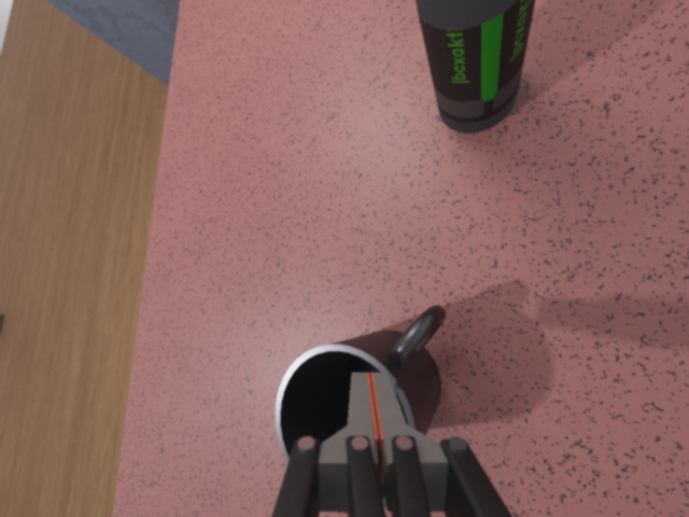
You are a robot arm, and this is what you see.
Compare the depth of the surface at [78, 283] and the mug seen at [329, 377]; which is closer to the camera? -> mug seen at [329, 377]
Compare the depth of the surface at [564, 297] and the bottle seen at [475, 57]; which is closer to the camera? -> bottle seen at [475, 57]
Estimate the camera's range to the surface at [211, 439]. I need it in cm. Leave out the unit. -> 29.8
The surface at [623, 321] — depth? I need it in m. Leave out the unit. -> 0.177
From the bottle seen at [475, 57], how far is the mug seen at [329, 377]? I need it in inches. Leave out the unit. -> 8.8
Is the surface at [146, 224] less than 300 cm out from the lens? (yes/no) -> yes
